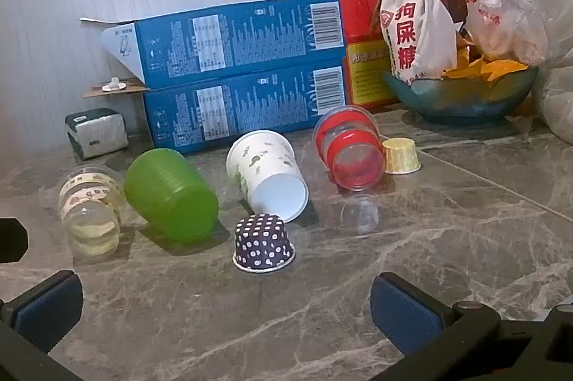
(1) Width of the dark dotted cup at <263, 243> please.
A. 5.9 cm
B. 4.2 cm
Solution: B
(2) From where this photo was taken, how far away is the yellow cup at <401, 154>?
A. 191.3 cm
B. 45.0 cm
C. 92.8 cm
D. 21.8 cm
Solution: B
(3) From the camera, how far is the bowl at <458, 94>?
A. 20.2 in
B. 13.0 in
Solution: A
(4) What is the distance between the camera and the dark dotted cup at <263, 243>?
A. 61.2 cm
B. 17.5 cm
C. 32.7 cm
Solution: C
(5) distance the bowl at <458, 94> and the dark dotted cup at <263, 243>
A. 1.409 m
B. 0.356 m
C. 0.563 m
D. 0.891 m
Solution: B
